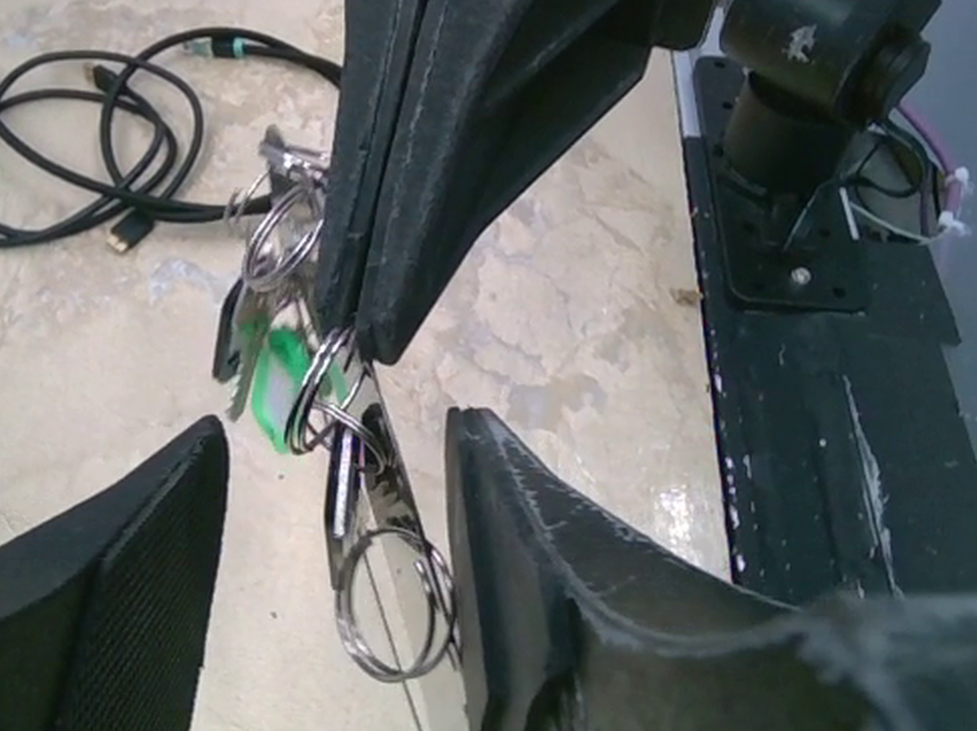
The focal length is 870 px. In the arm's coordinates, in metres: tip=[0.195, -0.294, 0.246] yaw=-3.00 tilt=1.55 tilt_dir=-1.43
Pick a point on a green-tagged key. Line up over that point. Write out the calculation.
Green-tagged key: pixel (289, 347)
Where the gripper would land: (347, 425)
Gap right in the image ≈ -0.008 m
Gap up in the image ≈ 0.004 m
Image right, in the arm's axes = (cos(yaw), sin(yaw)) = (cos(-3.00), sin(-3.00)) = (-0.990, -0.141)
Image up, in the arm's axes = (-sin(yaw), cos(yaw)) = (0.141, -0.990)
Move = gap right × image right + gap up × image up = -0.008 × (-0.990, -0.141) + 0.004 × (0.141, -0.990) = (0.008, -0.003) m
Target = tip + move = (0.195, -0.294) + (0.008, -0.003) = (0.203, -0.297) m
Length of the move = √(0.008² + (-0.003)²) = 0.009 m
Lined up to begin with (within 0.02 m)? 0.009 < 0.02, so yes
